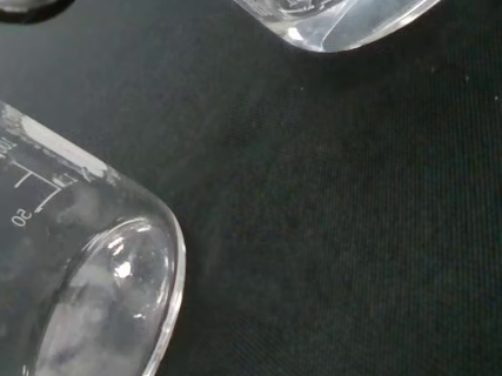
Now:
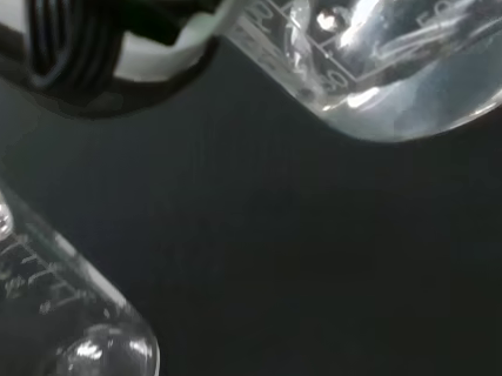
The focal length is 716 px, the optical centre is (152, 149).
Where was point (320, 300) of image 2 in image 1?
[422, 61]
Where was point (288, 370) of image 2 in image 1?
[387, 190]
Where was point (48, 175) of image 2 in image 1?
[56, 83]
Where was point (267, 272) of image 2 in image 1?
[327, 62]
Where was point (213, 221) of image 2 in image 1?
[241, 36]
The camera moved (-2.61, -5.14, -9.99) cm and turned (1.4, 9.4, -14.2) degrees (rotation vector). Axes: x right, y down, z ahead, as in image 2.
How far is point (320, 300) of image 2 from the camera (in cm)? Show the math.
Match in image 1: (422, 61)
Lens distortion: small
With the camera's turn undone = (422, 61) rotated by (-1.4, -9.4, 14.2) degrees = (306, 134)
Disparity in y = 134 - 300 = -166 px
Pixels from centre = 134 - 149 = -15 px
Depth = (focal length * move down - pixels from centre * move ahead) / disparity = (716 * (-5.14) - (-15) * (-9.99)) / (-166) = (-3680.24 - 149.85) / (-166) = -3830.09 / (-166) = 23.1 cm
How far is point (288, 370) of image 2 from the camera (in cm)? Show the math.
Match in image 1: (387, 190)
Lens distortion: small
With the camera's turn undone = (387, 190) rotated by (-1.4, -9.4, 14.2) degrees = (246, 246)
Disparity in y = 246 - 370 = -124 px
Pixels from centre = 246 - 149 = 97 px
Depth = (focal length * move down - pixels from centre * move ahead) / disparity = (716 * (-5.14) - 97 * (-9.99)) / (-124) = (-3680.24 - (-969.03)) / (-124) = -2711.21 / (-124) = 21.9 cm
